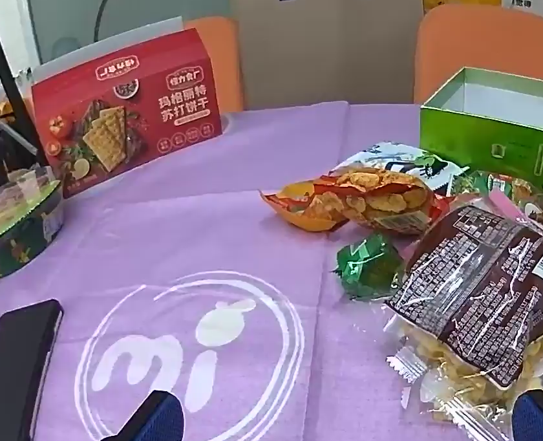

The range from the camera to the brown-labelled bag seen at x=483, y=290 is 6 inches.
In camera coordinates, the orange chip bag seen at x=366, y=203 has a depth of 10 inches.
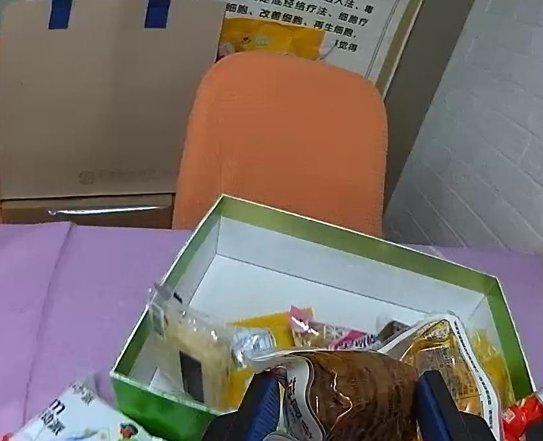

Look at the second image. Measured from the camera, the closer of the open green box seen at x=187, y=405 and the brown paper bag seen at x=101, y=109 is the open green box.
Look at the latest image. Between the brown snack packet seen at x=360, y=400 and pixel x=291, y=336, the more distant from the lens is pixel x=291, y=336.
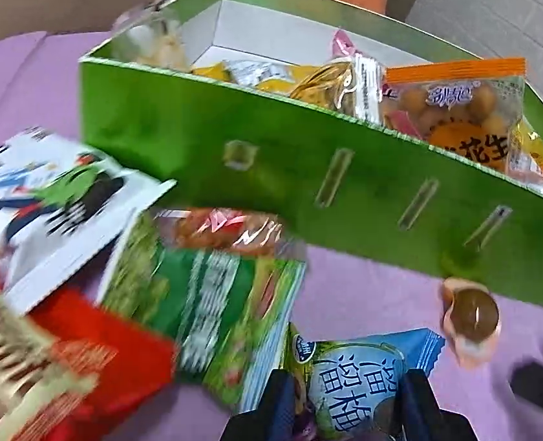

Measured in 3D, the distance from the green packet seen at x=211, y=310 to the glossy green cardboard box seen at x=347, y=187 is 3 inches.
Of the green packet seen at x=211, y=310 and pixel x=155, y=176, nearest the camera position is the green packet seen at x=211, y=310.
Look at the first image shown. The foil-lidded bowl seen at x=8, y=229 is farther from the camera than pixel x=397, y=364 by 6 inches.
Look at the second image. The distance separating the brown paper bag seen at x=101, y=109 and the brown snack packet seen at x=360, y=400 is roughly 27 inches.
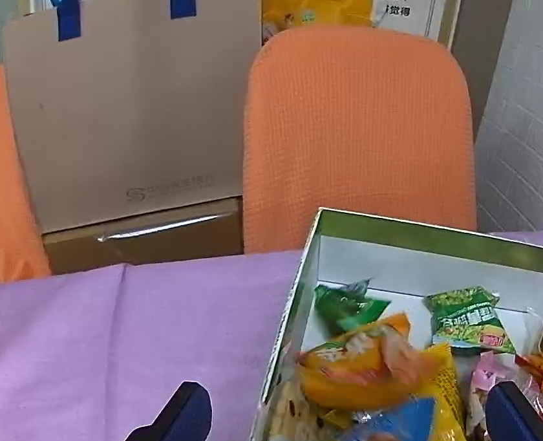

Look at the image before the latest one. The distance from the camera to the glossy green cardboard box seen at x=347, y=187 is 6 inches.
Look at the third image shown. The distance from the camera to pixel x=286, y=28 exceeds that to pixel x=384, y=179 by 6 inches.
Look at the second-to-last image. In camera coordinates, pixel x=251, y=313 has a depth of 5 inches.
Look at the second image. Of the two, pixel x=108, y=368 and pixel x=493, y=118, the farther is pixel x=493, y=118.
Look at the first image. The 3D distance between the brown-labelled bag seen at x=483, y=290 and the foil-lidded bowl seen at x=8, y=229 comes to 15 inches.
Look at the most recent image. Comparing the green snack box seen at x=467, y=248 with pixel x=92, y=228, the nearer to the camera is the green snack box seen at x=467, y=248.
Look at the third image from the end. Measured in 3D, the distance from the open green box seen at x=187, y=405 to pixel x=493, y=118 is 34 inches.
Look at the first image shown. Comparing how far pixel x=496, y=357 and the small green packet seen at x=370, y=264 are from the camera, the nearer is pixel x=496, y=357.
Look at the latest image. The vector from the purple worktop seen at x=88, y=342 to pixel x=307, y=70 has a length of 17 inches.
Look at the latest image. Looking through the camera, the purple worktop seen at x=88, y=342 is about 10 inches away.
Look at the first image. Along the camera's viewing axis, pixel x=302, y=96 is 35 inches out.
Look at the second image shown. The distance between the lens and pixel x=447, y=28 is 35 inches.
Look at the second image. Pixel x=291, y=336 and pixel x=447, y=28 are 38 inches apart.
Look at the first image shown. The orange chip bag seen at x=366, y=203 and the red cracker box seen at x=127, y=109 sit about 13 inches from each other.
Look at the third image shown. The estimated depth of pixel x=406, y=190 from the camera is 6 inches.
